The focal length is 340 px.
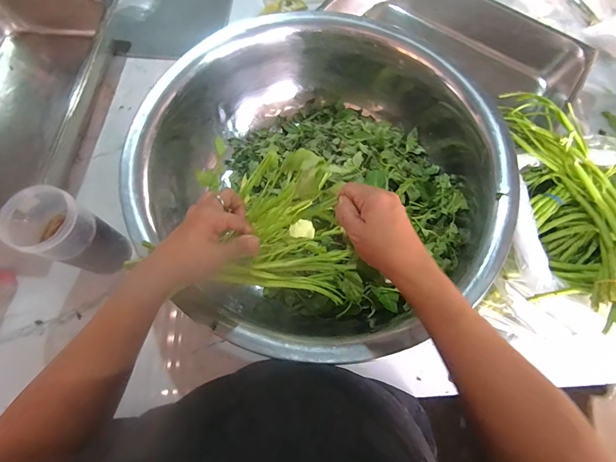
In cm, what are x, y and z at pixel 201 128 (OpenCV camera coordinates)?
(-19.4, -18.7, 62.0)

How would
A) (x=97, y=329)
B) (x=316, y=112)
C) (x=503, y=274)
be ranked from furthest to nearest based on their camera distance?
1. (x=316, y=112)
2. (x=503, y=274)
3. (x=97, y=329)

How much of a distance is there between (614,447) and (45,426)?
3.563 feet

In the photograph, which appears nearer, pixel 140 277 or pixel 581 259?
pixel 140 277

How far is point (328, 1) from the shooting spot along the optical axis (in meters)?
0.727

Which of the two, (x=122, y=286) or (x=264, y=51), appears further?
(x=264, y=51)

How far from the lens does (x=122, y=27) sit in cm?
80.7

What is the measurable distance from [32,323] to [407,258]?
624mm

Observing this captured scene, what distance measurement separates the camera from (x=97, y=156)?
702 millimetres

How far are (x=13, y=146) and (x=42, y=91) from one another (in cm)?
13.1

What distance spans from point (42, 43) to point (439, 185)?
3.132ft

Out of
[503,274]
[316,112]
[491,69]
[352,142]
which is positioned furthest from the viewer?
[491,69]

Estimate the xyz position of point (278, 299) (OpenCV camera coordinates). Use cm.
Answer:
(-4.8, 11.2, 56.5)

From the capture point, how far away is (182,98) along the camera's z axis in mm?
565

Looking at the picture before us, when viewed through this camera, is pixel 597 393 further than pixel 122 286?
Yes

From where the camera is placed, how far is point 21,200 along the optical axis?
1.540 ft

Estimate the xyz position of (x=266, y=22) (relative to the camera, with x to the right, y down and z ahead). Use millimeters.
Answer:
(-70, -358, 574)

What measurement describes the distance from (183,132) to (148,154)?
4.16 inches

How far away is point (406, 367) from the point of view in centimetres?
55.4

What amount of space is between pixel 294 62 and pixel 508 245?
472 millimetres

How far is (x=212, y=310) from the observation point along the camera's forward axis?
17.50 inches

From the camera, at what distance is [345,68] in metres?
0.636

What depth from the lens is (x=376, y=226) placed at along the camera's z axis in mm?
325
